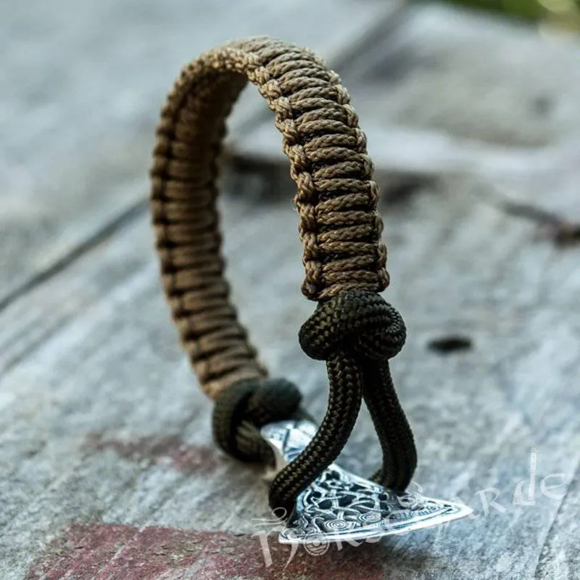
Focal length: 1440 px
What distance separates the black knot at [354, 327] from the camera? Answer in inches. 7.9 in
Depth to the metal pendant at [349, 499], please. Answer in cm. 21.1 cm
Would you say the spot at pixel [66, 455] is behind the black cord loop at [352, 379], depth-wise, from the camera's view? Yes
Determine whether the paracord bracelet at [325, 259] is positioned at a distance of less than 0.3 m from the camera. Yes
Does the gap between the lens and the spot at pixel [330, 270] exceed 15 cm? Yes
